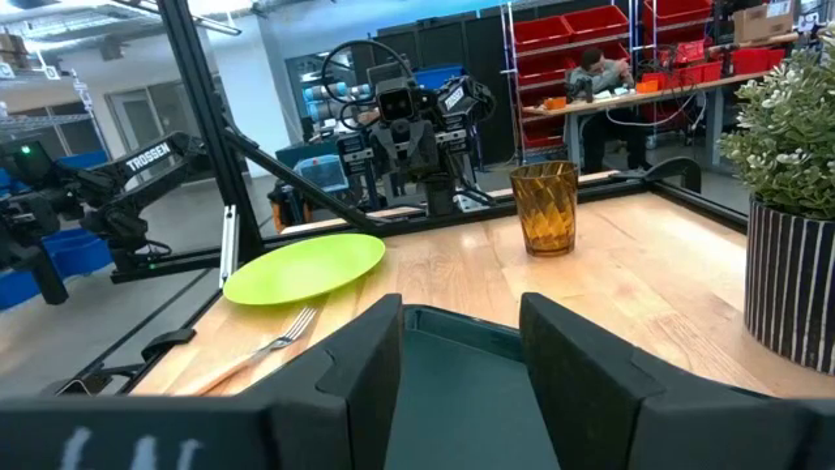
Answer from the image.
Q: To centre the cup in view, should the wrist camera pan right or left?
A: right
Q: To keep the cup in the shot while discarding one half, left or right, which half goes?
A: left
